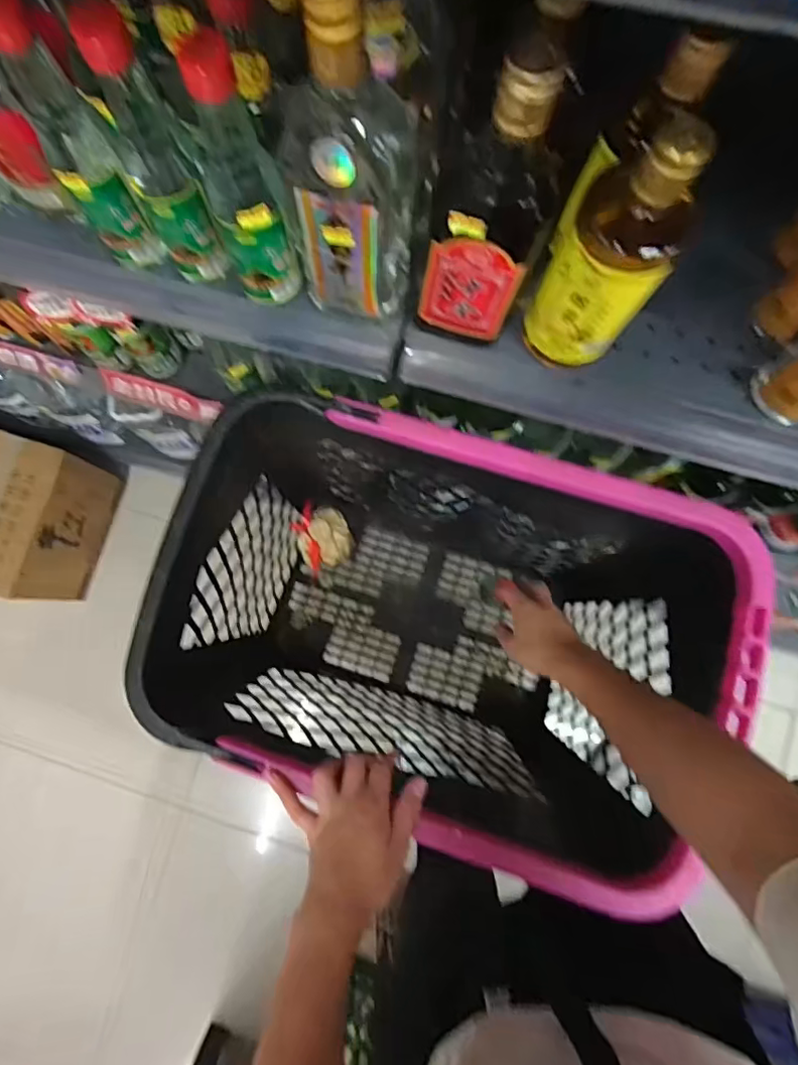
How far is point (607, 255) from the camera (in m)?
0.343
